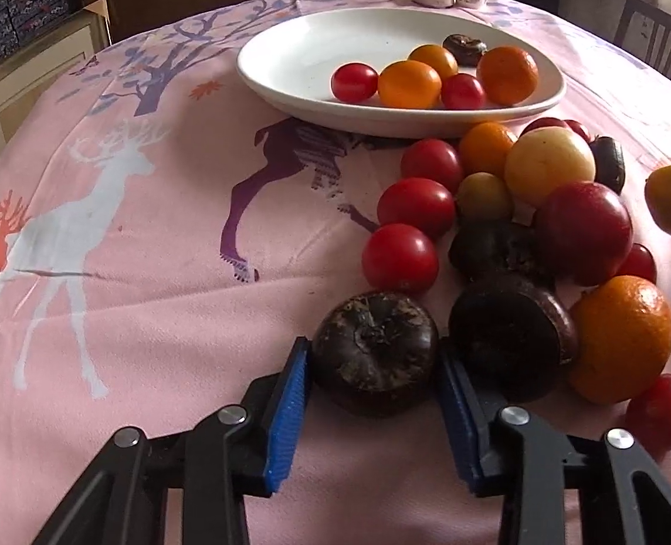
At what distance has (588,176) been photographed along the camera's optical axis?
0.12 m

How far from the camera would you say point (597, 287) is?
10.2 centimetres

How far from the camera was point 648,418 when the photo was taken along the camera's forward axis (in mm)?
77

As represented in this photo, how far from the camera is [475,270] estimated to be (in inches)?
5.00

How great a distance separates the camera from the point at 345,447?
108 millimetres

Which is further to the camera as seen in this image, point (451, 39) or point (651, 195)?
point (451, 39)

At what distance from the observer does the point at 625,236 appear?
9.5cm

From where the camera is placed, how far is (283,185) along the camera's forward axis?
190mm

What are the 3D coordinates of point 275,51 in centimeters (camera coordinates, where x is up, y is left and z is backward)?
(18.6, 5.5, -26.4)

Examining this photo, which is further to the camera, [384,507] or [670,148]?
[670,148]

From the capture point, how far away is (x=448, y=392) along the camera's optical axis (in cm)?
9.3

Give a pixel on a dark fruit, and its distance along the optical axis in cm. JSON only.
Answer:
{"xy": [375, 350], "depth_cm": 10.6}

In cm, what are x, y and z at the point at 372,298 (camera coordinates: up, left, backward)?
(-0.9, -1.2, -11.9)

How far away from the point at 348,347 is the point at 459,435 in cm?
4.4

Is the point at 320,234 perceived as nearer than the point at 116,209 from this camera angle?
Yes

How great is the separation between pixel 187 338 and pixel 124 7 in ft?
4.19

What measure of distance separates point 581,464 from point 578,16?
1.86 metres

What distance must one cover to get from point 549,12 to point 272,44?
5.219ft
